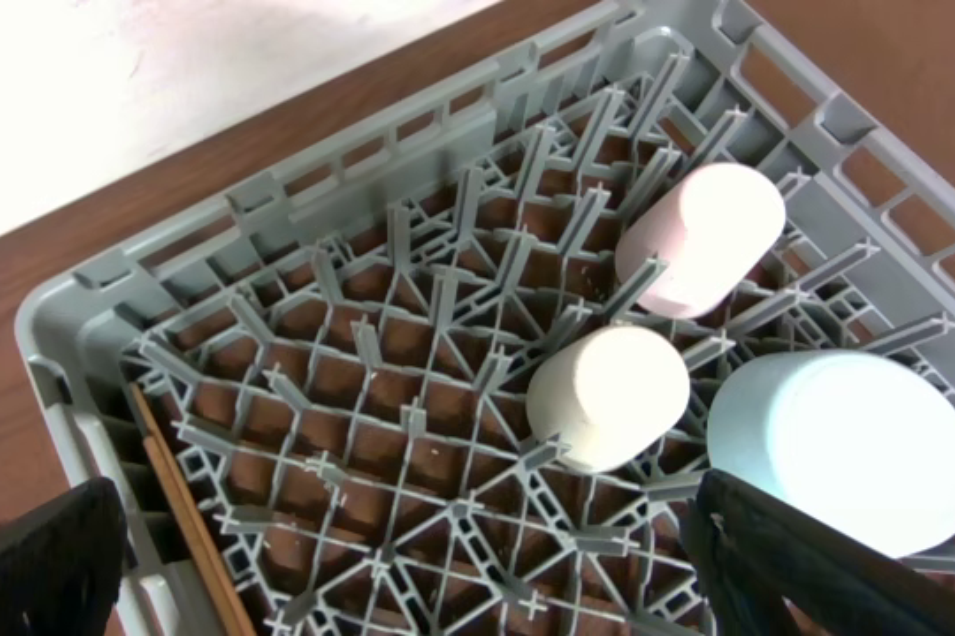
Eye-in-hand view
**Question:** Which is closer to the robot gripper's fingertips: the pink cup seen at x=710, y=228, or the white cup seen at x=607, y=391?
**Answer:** white cup

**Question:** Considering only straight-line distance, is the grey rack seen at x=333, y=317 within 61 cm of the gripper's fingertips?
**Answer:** Yes

